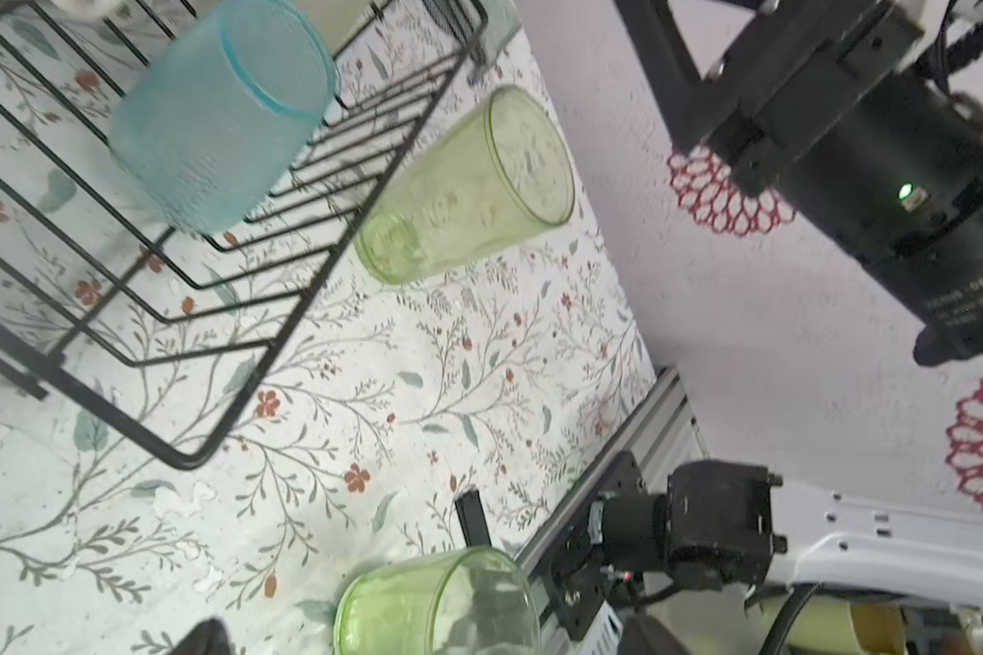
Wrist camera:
Which direction, right or left, gets the green tumbler located at (417,641) over to the teal tumbler located at (220,115)?
left
For the green tumbler located at (417,641) to reach the teal tumbler located at (220,115), which vertical direction in the image does it need to move?
up
